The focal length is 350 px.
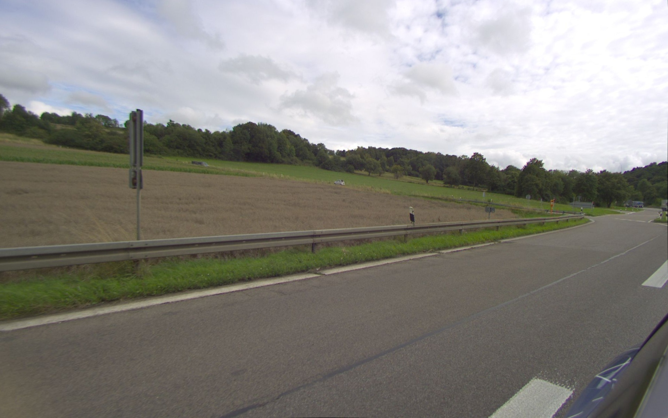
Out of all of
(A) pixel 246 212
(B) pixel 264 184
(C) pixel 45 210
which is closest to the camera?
(C) pixel 45 210

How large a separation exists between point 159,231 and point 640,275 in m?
17.0

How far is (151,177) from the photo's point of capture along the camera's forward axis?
172ft

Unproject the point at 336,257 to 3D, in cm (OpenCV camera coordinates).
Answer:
(16, 120, 823)

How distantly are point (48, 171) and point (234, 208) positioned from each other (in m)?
32.2

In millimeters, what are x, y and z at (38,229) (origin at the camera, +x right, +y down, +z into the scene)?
(-11933, 939, 14137)

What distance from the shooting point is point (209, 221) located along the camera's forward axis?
20888 mm

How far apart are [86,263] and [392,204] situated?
44433 millimetres

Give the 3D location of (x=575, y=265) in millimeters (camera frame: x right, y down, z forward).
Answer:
(6255, 1475, 8784)

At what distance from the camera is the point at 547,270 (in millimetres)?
8178

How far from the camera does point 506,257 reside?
32.3 feet

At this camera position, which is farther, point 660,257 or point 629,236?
point 629,236

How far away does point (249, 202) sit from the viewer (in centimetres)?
3530

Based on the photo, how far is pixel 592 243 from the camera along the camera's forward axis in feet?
45.6

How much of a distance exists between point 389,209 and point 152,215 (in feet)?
85.0

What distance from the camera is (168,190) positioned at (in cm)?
3797

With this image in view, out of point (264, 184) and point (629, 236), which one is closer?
point (629, 236)

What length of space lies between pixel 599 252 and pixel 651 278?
4415mm

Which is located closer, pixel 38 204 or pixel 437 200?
pixel 38 204

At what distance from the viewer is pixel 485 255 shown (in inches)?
396

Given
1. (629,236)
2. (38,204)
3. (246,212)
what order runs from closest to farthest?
1. (629,236)
2. (38,204)
3. (246,212)

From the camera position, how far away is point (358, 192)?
6136 centimetres

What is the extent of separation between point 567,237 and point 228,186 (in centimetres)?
4192
